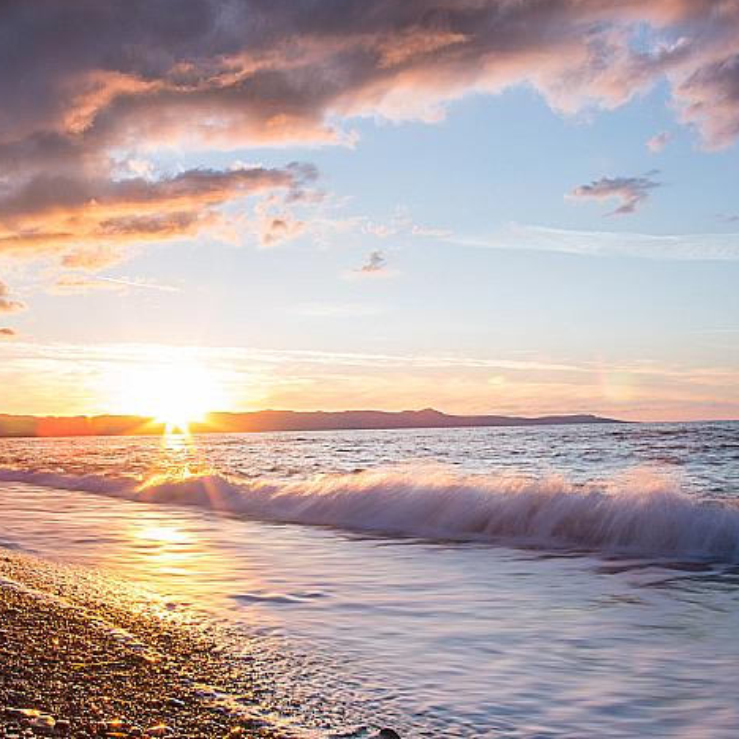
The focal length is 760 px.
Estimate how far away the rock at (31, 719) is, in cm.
325.0
